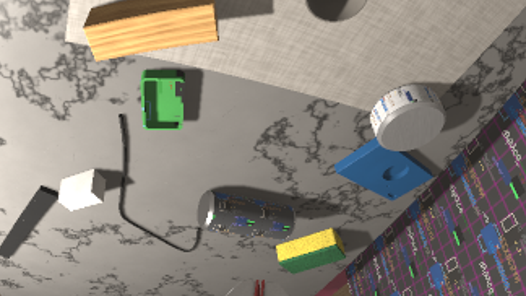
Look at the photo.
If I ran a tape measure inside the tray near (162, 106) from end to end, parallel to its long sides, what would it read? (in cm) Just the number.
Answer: 6.5
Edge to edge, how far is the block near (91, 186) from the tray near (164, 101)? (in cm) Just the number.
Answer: 11.1
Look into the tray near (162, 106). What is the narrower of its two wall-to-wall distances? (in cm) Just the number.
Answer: 3.6
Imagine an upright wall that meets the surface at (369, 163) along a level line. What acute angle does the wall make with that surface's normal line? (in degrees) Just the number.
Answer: 1
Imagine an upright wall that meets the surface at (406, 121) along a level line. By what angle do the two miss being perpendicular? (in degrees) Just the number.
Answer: 1
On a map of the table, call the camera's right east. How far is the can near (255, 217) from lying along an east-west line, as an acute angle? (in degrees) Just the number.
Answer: 30
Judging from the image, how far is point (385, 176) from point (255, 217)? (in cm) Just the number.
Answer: 19.6
